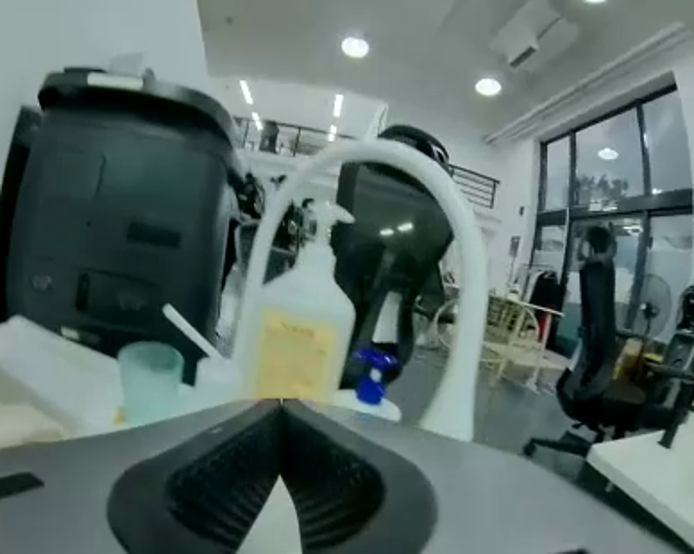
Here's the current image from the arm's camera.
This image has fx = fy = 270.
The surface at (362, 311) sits 33 inches from the camera.
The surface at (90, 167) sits 15 inches from the camera.
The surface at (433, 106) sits 219 inches from the camera.
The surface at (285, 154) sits 222 inches from the camera.
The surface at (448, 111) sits 222 inches from the camera.
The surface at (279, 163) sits 218 inches from the camera.
